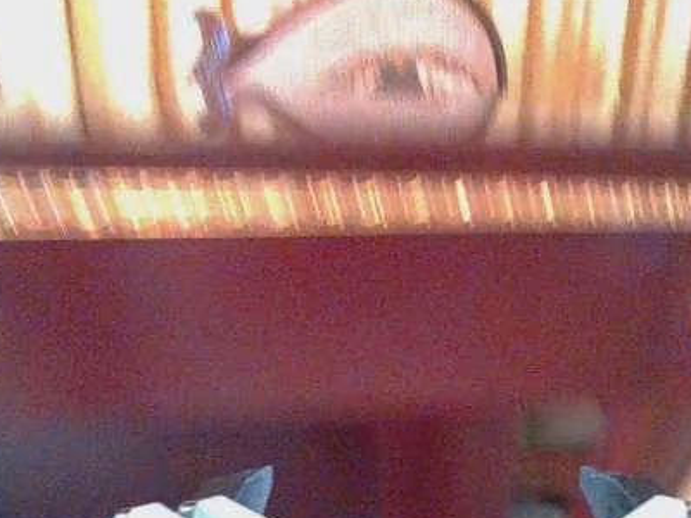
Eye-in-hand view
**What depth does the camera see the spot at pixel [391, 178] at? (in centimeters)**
About 32.5 cm

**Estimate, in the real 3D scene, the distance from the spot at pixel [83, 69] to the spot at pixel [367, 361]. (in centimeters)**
About 228.9 cm

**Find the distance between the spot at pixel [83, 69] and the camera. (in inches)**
About 92.9 in

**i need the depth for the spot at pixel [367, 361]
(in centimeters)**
About 35.5 cm

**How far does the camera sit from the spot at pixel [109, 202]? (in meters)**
About 0.321 m

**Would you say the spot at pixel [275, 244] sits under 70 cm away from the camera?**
Yep

